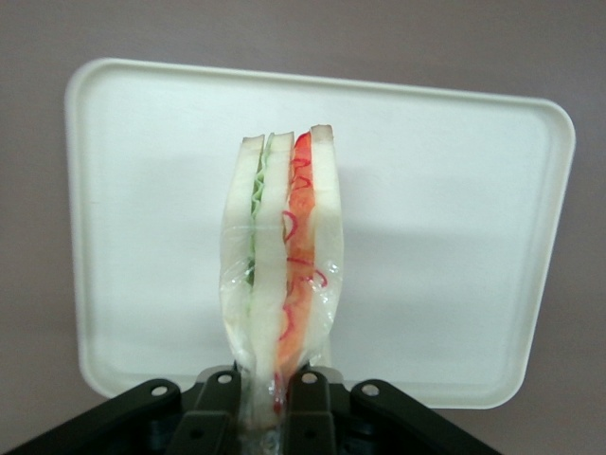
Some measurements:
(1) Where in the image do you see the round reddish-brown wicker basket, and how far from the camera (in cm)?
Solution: Not visible
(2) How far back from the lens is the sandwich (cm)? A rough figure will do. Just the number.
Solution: 13
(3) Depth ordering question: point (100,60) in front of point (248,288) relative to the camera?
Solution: No
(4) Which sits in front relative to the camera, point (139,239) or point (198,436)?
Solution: point (198,436)
